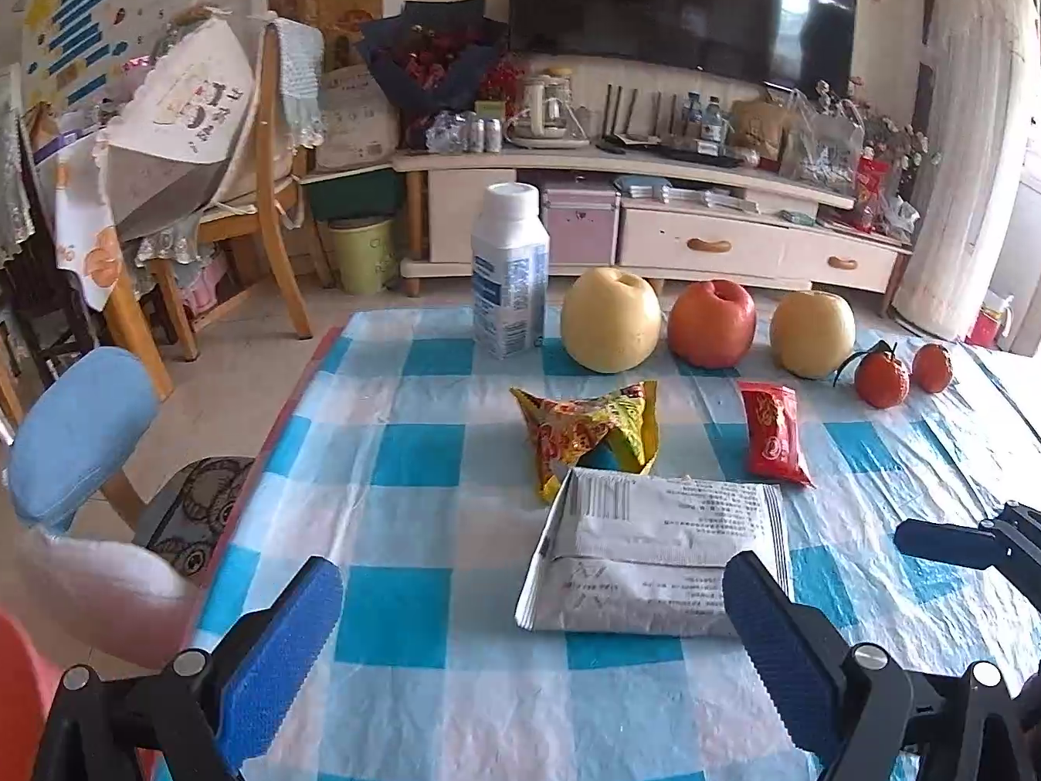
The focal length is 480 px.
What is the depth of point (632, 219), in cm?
125.5
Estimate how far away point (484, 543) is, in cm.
25.0
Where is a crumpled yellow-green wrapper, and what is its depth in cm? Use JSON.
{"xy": [591, 434], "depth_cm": 27.0}
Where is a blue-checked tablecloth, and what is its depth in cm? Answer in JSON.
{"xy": [456, 728], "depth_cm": 17.4}
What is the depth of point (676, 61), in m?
1.154
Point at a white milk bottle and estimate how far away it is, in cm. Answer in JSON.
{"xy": [510, 272], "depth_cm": 33.0}
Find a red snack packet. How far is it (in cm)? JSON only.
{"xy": [773, 434], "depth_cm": 28.5}
